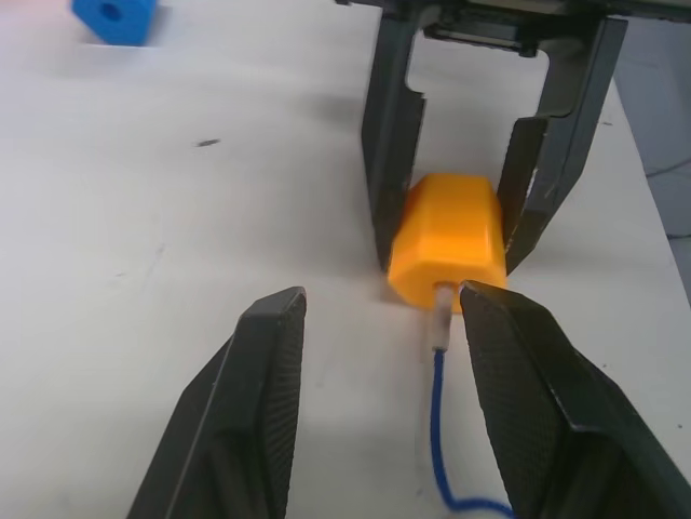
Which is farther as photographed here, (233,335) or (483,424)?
(483,424)

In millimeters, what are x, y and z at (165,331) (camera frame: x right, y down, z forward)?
(-51, 21, 119)

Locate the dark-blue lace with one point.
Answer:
[435, 434]

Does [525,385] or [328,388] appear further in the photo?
[328,388]

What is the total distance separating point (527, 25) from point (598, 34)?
0.069ft

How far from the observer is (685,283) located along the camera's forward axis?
13.5cm

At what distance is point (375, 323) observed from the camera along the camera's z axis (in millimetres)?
123

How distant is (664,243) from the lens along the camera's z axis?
142mm

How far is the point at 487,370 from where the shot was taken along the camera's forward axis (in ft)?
0.27

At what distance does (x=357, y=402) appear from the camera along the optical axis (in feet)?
0.36

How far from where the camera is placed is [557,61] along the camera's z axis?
11.3cm

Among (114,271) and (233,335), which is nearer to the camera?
(233,335)

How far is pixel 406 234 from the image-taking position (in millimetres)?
115

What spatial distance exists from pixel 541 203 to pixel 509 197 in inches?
0.43

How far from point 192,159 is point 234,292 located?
0.186 feet

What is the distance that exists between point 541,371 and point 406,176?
6.3 cm

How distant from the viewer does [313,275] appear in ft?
0.42

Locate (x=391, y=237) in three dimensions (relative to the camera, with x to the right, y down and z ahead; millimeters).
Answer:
(13, -6, 119)
